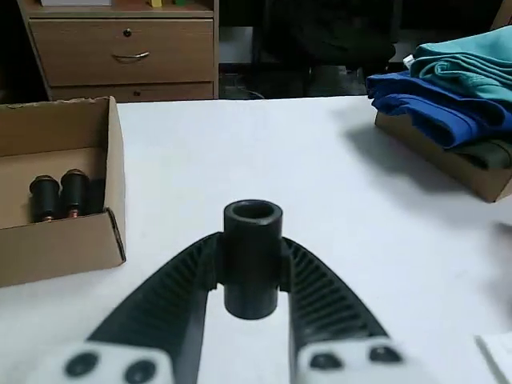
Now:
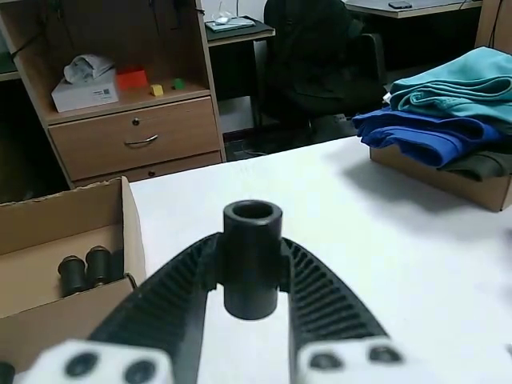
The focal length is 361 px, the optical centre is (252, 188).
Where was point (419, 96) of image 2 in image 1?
[445, 67]
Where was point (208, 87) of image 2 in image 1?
[212, 8]
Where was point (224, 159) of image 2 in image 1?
[216, 93]
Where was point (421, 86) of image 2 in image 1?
[449, 56]
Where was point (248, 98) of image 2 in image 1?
[251, 28]
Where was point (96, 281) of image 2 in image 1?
[70, 207]
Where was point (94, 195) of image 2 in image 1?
[75, 112]
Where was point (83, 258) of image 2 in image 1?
[58, 180]
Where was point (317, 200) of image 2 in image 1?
[314, 159]
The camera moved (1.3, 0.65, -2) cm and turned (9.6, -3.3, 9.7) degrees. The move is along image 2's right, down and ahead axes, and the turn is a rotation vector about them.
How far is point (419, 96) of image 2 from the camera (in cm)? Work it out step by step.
Match in image 1: (445, 67)
Lens distortion: small
With the camera's turn undone = (445, 67) rotated by (-9.6, 3.3, -9.7) degrees = (444, 97)
Disparity in x = 444 - 419 = 25 px
Pixels from centre = 444 - 252 = 192 px
Depth = (focal length * move right - pixels from centre * move ahead) / disparity = (361 * 1.3 - 192 * (-2)) / 25 = (469.3 - (-384)) / 25 = 853.3 / 25 = 34.1 cm
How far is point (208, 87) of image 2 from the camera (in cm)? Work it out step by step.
Match in image 1: (212, 8)
Lens distortion: small
With the camera's turn undone = (212, 8) rotated by (-9.6, 3.3, -9.7) degrees = (212, 86)
Disparity in x = 212 - 208 = 4 px, too small to triangulate
Estimated depth ≈ 103.6 cm
